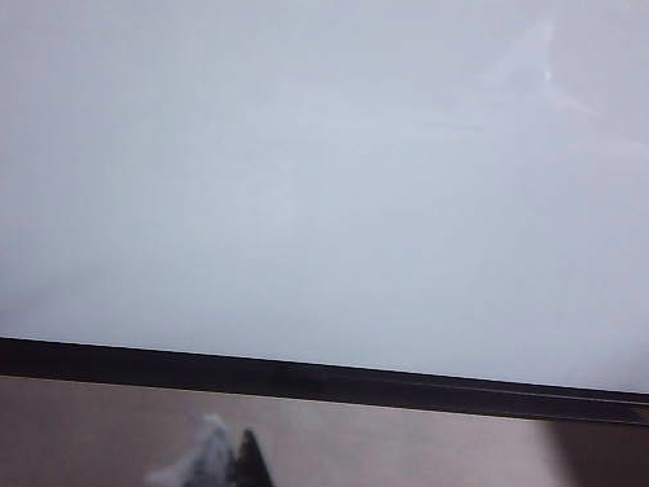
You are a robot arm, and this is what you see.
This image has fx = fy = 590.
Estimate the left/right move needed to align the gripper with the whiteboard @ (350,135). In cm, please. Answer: Right 4.8 cm
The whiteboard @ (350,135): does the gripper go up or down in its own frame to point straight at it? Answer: Down
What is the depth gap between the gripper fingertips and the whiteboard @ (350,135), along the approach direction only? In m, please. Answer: 0.312 m
